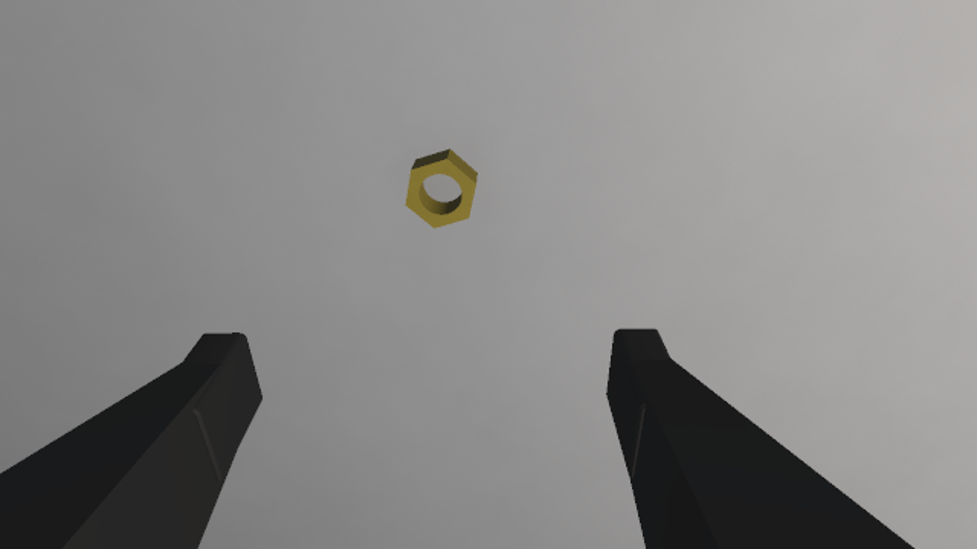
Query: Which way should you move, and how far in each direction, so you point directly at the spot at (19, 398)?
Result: 23.2 centimetres to the left, 12.2 centimetres down
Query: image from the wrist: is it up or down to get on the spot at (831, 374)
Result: down
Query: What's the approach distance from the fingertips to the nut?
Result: 11.5 centimetres
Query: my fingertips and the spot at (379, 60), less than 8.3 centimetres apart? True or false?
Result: false
